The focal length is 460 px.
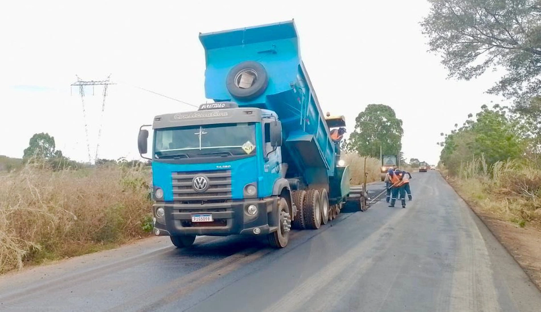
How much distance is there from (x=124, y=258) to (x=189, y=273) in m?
2.12

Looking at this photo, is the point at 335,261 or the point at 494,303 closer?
the point at 494,303

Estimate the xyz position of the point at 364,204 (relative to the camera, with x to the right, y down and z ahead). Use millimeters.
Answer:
(3320, 1726, 16188)

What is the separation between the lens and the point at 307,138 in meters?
10.7

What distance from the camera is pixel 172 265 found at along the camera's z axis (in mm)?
7590

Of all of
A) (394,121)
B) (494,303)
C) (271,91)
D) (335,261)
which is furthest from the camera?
(394,121)

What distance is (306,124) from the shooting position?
35.8ft

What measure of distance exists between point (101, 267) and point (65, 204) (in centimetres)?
259

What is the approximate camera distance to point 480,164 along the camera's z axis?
29.5 meters

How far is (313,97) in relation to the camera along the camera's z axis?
446 inches

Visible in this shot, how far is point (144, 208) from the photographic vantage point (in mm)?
11867

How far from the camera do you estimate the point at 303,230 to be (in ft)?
37.0

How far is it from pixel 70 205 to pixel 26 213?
1.12 metres

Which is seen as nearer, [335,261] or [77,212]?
[335,261]

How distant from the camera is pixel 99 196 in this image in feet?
35.1

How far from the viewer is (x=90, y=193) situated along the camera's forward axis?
34.0 feet

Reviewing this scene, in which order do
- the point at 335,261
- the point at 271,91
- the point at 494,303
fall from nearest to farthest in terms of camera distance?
1. the point at 494,303
2. the point at 335,261
3. the point at 271,91

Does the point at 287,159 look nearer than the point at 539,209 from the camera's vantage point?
Yes

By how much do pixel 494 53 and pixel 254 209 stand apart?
348 inches

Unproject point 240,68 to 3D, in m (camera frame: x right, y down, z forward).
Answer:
(-0.66, -1.89, 9.88)

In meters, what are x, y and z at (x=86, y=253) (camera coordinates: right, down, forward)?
(-3.74, 1.97, 9.27)

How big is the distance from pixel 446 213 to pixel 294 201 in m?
6.98

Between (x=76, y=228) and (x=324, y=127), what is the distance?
663cm
